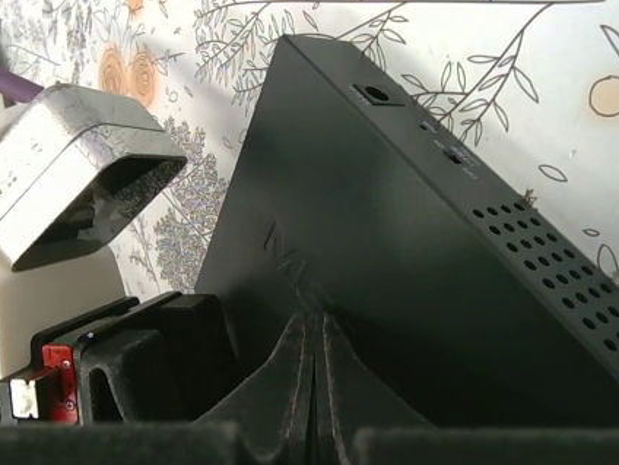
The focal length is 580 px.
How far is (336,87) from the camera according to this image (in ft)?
0.446

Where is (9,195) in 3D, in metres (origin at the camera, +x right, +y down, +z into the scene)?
(-0.072, -0.009, 0.139)

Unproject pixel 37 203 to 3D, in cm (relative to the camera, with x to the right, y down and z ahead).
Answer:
(-6.5, -0.7, 13.7)

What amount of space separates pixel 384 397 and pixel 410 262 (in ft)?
0.127

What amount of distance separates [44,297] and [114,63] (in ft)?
0.621

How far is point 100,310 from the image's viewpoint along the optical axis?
0.170 m

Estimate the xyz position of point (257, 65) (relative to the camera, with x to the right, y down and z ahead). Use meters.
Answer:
(-0.018, -0.059, 0.204)

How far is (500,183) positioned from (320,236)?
4.6 cm

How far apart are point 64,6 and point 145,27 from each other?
0.120 m

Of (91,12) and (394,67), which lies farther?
(91,12)

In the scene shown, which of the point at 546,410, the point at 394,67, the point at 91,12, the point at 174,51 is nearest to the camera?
the point at 546,410

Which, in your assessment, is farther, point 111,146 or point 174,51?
point 174,51

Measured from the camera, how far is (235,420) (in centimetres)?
8.1

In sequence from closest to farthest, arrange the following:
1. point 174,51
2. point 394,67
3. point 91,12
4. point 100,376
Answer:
1. point 100,376
2. point 394,67
3. point 174,51
4. point 91,12

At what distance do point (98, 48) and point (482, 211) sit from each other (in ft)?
0.900

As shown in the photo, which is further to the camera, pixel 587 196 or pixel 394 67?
pixel 394 67

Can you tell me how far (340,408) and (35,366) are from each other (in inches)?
3.63

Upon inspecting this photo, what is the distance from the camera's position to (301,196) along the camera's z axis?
0.497ft

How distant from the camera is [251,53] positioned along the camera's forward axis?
20.6 cm

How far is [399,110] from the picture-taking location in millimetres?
139

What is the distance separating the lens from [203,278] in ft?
0.671

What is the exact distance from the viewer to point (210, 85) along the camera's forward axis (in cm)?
23.1

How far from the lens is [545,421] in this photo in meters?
0.101
